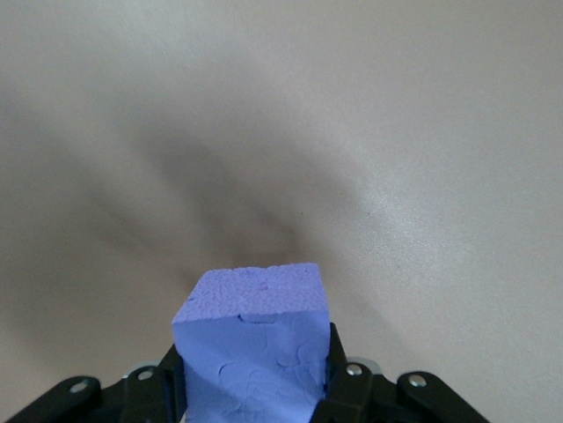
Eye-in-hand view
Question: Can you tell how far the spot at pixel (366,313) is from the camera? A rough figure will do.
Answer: 23 centimeters

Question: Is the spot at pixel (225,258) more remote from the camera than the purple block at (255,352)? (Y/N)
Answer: Y

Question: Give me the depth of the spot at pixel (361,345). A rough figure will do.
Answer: 24 centimeters

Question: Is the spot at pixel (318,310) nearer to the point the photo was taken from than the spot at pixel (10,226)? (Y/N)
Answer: Y

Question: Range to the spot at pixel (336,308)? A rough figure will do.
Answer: 23 centimeters

